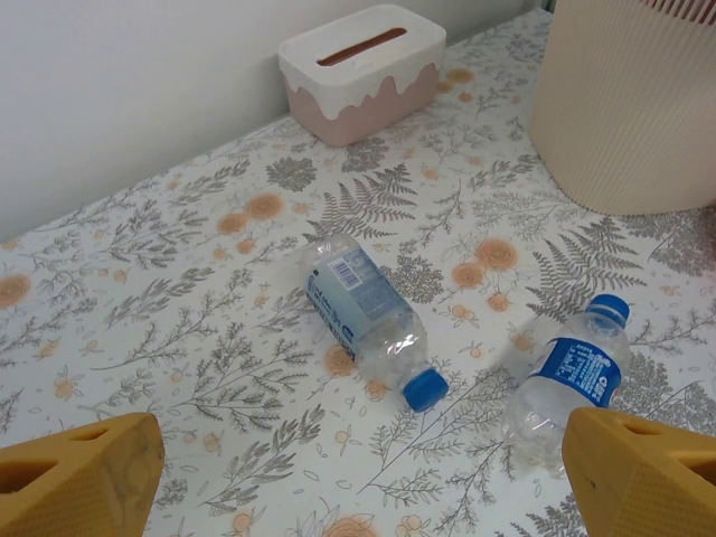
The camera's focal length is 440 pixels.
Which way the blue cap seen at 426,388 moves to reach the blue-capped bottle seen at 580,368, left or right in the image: right.
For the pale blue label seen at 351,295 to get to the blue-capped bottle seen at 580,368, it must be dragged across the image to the right.
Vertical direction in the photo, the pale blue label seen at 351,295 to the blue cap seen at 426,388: down.
